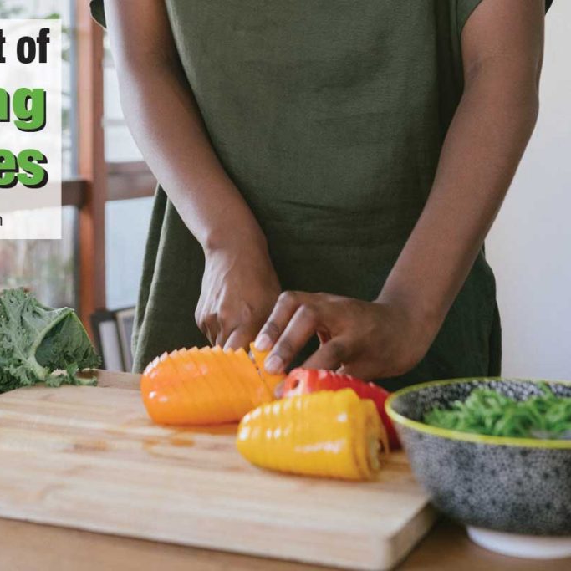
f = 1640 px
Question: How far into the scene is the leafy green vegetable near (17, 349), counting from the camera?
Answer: approximately 1.43 metres

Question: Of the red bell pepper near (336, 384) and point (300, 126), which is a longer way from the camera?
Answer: point (300, 126)

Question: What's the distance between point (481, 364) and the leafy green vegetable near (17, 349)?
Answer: approximately 0.49 metres

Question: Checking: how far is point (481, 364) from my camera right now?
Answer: approximately 1.63 metres

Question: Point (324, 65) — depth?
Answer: approximately 1.55 metres

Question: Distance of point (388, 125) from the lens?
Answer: approximately 1.56 metres

